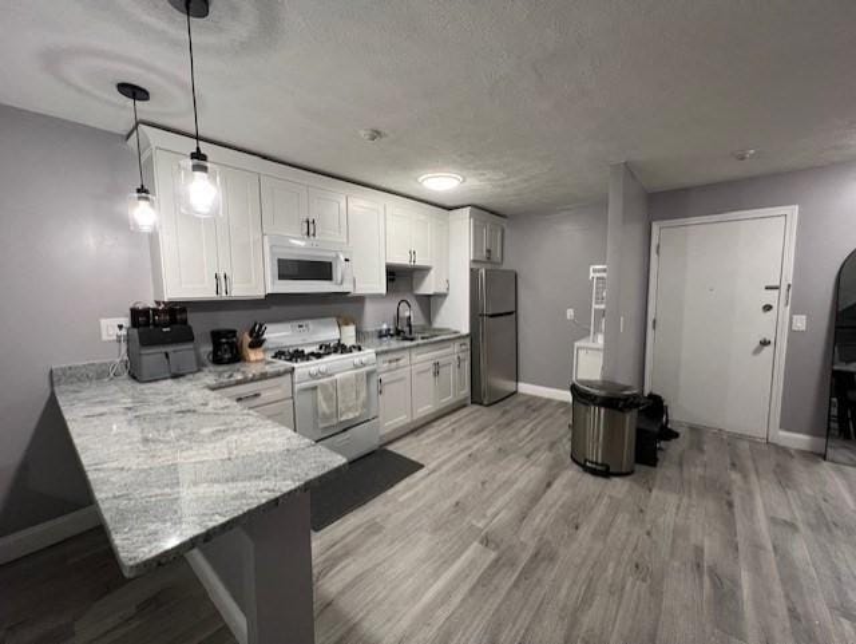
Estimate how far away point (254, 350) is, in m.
2.60
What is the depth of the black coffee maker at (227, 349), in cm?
251.6
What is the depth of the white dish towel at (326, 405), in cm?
261.5
